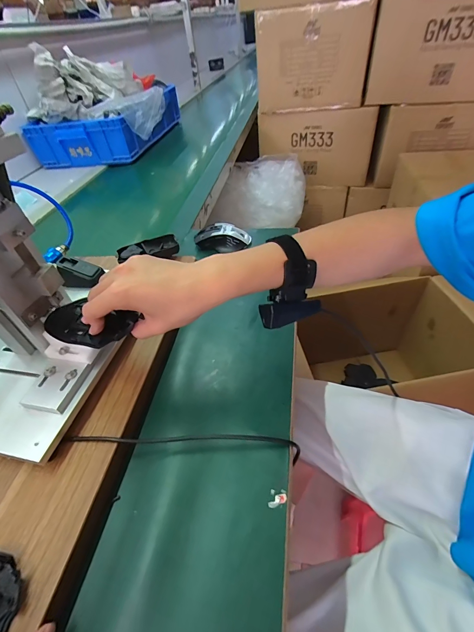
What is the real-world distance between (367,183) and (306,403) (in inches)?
57.12

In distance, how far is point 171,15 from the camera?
181.0cm

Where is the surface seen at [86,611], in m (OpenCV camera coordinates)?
(-0.125, 0.244, 0.253)

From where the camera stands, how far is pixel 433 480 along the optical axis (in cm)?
40.2

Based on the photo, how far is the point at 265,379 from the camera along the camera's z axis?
0.398 metres

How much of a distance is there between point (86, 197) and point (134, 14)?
1.513 meters

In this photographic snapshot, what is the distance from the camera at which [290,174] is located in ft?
4.198

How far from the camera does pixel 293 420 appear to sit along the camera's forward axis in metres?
0.495

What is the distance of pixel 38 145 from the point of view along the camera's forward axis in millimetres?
1122

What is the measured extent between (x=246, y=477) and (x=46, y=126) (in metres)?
1.310

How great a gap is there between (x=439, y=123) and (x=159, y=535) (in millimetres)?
1743

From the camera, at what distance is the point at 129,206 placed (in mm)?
1271

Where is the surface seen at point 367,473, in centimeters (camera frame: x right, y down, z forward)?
(18.2, 22.0, 42.7)

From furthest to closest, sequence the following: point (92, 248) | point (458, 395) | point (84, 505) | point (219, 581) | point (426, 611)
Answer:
point (92, 248) → point (458, 395) → point (426, 611) → point (84, 505) → point (219, 581)

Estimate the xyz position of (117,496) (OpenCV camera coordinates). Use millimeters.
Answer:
(-122, 185, 313)

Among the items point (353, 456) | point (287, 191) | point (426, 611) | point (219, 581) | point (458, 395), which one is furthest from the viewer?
point (287, 191)

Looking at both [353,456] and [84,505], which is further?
[353,456]

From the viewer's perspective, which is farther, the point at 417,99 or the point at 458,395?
the point at 417,99

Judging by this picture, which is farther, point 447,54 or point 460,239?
point 447,54

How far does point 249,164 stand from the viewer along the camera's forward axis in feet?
4.383

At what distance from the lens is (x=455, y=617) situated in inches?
12.70

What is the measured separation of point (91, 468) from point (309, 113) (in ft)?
5.145

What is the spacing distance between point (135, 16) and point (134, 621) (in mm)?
2695
